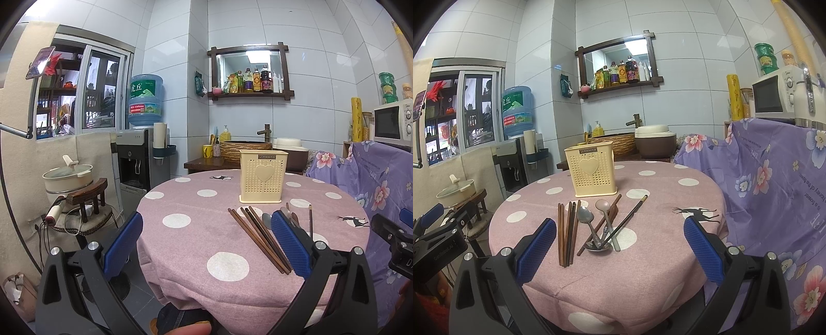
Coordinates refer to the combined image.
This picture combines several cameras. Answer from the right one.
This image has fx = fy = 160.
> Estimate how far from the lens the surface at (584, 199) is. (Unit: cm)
46.2
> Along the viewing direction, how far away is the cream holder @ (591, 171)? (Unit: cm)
45.6
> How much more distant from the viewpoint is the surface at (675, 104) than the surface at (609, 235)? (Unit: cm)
86.5
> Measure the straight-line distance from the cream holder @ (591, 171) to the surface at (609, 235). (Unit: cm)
21.7
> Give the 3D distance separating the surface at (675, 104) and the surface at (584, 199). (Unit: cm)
109.9
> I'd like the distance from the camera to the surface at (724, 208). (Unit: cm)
31.0
